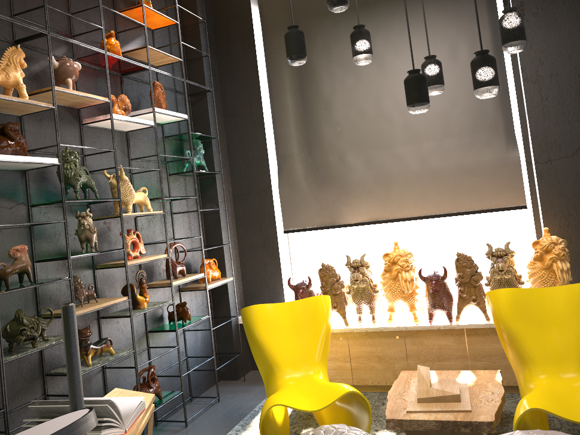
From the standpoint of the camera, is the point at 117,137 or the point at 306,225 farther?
the point at 306,225

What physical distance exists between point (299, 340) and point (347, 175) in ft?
5.67

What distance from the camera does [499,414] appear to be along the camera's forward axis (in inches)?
117

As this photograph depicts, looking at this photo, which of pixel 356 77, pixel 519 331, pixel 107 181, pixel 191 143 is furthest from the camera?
pixel 356 77

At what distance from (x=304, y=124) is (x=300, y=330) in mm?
2079

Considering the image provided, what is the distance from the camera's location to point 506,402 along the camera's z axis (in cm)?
377

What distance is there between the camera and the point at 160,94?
13.8 ft

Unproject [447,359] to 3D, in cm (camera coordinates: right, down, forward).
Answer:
(118, 106, 405)

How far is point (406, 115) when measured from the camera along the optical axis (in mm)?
4655

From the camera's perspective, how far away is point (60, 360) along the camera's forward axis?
3357mm

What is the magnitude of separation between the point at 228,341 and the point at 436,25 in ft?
11.3

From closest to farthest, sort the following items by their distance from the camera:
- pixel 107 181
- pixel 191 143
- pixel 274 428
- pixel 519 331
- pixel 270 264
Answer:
pixel 519 331 < pixel 274 428 < pixel 107 181 < pixel 191 143 < pixel 270 264

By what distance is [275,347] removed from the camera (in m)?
3.68

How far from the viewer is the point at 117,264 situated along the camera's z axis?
3638 mm

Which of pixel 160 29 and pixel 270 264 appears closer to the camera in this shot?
pixel 160 29

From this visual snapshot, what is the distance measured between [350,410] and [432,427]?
0.66 m

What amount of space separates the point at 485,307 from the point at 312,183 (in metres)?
1.90

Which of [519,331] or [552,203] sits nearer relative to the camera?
[519,331]

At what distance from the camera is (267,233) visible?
205 inches

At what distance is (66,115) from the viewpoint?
356 cm

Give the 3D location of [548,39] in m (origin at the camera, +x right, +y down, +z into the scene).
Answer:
(2.02, -1.38, 4.02)

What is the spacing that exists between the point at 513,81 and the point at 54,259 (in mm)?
3795

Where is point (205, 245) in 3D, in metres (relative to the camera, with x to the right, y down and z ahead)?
(-0.81, 0.26, 5.07)
